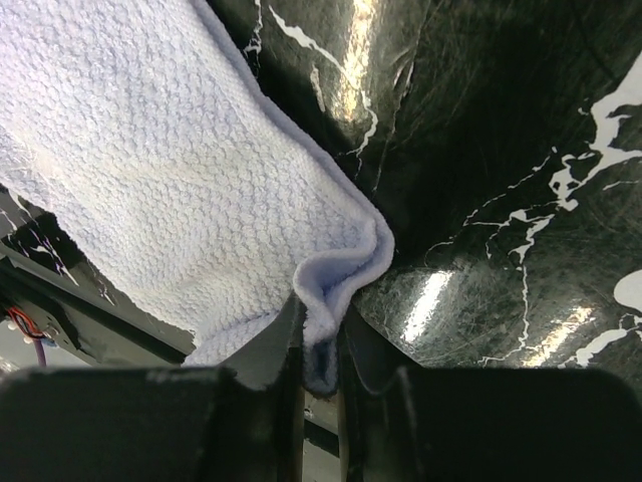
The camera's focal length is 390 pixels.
the point at (314, 429) z distance from camera: 27 cm
farther from camera (the point at (368, 467) vs the point at (517, 243)): the point at (517, 243)
the point at (452, 343) vs the point at (9, 278) closest: the point at (452, 343)
lens-to-point at (507, 46) distance: 8 cm
